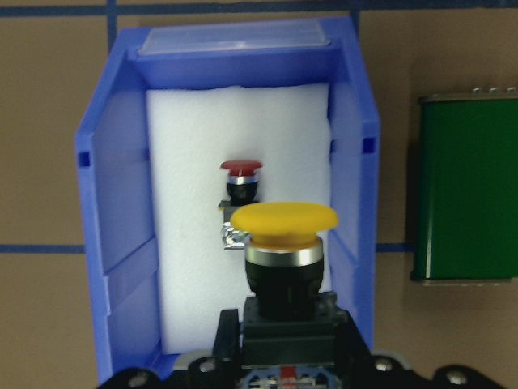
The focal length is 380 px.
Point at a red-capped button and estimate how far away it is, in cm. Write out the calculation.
Position in the image: (241, 168)
Opposite edges: (221, 168), (258, 168)
Apparent size = 258 - 221 = 37 px
Real size ≈ 3.3 cm
Depth = focal length * real size / apparent size = 380 * 3.3 / 37 = 33.9 cm
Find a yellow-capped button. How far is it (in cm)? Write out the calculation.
Position in the image: (288, 226)
Opposite edges: (232, 225), (335, 225)
Apparent size = 335 - 232 = 103 px
Real size ≈ 4.0 cm
Depth = focal length * real size / apparent size = 380 * 4.0 / 103 = 14.8 cm
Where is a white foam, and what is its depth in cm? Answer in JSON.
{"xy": [276, 126], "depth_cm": 35.2}
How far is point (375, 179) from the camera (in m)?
0.249
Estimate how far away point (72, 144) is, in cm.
38.9
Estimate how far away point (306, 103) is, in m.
0.348
